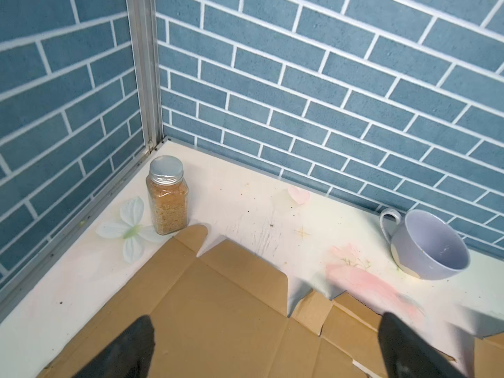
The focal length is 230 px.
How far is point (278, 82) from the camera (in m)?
0.44
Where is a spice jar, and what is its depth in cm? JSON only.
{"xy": [165, 181], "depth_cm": 31.4}
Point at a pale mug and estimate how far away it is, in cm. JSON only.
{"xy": [434, 246], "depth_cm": 46.6}
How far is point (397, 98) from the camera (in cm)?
41.4
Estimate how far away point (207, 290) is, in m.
0.34
